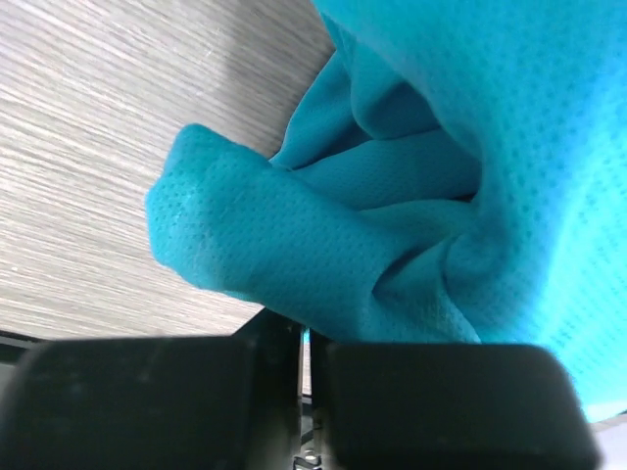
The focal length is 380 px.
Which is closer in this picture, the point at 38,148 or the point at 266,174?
the point at 266,174

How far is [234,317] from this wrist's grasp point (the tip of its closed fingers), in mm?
80

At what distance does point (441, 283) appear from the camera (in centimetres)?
6.6

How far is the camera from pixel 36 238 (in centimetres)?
16.1

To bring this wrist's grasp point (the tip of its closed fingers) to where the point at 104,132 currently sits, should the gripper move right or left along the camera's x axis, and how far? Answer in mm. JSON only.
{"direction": "left", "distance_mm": 69}

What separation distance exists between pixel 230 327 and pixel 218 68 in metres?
0.145

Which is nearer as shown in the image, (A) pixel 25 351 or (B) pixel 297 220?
(B) pixel 297 220

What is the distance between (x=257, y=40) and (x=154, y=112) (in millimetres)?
42

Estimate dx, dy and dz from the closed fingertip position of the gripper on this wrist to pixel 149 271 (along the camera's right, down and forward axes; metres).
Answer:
(-0.075, 0.000, 0.031)

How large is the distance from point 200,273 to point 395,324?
0.036 m

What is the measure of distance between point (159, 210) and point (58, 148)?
0.097 metres

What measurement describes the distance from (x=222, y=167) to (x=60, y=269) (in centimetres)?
15.5

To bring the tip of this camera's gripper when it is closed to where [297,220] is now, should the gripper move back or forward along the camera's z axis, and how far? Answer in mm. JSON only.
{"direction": "back", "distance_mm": 85}

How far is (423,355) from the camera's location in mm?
35

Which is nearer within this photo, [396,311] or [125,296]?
[396,311]

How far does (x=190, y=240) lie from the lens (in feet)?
0.212

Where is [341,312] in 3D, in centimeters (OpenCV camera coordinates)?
(0.5, 1.4, 6.7)

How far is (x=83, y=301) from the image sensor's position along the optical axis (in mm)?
192

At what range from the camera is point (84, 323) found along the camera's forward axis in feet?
0.674

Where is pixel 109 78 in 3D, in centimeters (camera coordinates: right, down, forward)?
(-6.4, -4.8, 11.8)

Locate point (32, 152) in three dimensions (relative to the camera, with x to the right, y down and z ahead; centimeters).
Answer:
(-9.9, -2.9, 13.3)

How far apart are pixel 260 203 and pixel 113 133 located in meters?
0.095

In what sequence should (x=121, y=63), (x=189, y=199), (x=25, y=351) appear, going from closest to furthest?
(x=189, y=199) < (x=121, y=63) < (x=25, y=351)

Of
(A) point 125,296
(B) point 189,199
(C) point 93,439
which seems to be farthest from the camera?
(A) point 125,296

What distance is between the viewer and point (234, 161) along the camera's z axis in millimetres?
62

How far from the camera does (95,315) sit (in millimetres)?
201

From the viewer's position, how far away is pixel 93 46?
111 mm
